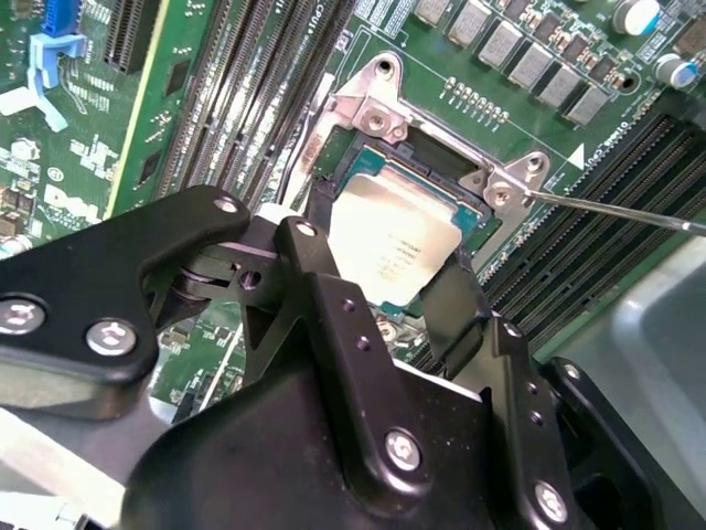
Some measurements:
Let me know the depth of the cpu at x=397, y=237. Measure in inches.
Answer:
5.8 in
From the camera, how far is the thin locking lever at x=622, y=211? Measure in inches.
Answer:
4.2 in
Of the two, the surface at x=233, y=419 and the surface at x=463, y=167, which one is farther back?
Answer:
The surface at x=463, y=167
